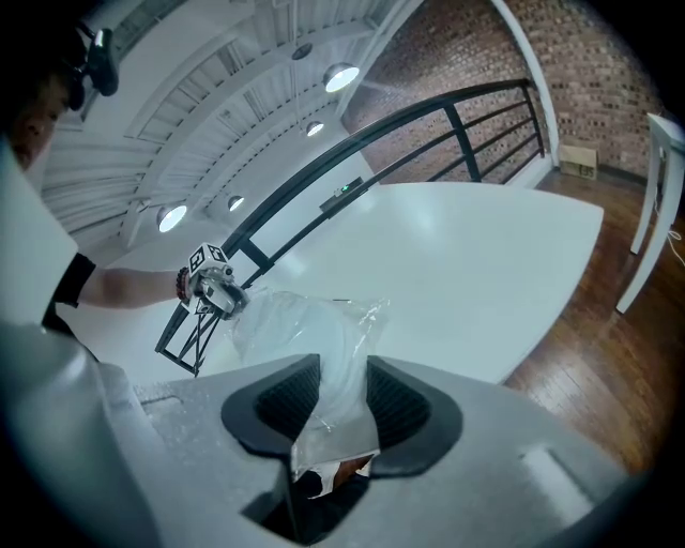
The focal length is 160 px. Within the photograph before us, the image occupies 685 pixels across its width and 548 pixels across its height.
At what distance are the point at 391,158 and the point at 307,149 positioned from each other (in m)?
3.063

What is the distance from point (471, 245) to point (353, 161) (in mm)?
7157

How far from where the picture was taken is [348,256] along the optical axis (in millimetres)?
312

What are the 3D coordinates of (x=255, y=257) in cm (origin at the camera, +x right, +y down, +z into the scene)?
(-45.6, -9.1, 77.1)

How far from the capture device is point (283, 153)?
4.799 metres

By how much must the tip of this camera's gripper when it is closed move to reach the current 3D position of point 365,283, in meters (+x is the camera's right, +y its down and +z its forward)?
(0.039, -0.041, 0.125)

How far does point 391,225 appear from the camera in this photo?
11.66 inches

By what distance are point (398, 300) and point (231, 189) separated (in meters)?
6.881

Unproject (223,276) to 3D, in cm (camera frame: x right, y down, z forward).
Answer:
(-29.2, 0.4, 33.9)

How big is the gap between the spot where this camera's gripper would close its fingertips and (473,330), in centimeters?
11.4

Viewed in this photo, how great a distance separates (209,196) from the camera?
4.287m

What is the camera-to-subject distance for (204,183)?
10.432 feet

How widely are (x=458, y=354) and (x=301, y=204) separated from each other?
658.4cm

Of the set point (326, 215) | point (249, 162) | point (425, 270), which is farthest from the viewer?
point (249, 162)

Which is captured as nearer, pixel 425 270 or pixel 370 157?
pixel 425 270

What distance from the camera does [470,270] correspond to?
0.143 metres

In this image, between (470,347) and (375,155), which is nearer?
(470,347)

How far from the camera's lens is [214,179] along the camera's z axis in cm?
324.6

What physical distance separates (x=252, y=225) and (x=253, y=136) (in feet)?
14.542

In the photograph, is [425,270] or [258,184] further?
[258,184]

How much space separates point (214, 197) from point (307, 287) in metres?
6.907

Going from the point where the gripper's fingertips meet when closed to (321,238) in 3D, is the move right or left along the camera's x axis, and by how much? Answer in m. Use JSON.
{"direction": "left", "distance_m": 0.058}

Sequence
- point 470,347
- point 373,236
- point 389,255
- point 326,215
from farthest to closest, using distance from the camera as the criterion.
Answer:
point 326,215 → point 373,236 → point 389,255 → point 470,347

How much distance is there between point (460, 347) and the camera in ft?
0.348

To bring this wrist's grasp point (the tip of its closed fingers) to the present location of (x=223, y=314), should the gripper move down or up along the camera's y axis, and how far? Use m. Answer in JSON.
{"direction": "down", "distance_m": 0.040}

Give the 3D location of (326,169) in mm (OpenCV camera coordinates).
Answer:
(-76, -480, 657)

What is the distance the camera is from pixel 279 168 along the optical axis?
5.017 metres
